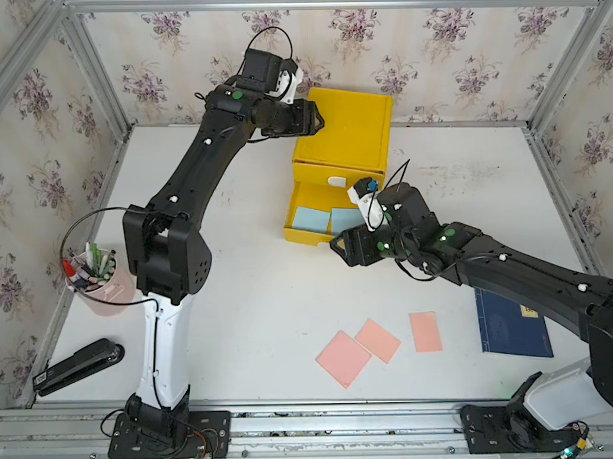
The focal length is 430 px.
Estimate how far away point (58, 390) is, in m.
0.80
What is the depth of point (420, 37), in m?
1.07
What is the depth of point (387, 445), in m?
0.74
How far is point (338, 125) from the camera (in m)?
0.93
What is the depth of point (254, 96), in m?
0.65
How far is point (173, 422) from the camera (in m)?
0.65
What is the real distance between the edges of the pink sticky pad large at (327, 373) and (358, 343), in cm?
8.1
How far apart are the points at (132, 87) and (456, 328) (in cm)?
99.7
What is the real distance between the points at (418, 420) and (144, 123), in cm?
101.4
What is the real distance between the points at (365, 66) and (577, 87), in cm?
54.4
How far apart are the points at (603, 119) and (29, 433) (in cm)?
134.2
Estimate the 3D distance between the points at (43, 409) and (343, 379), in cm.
56.0
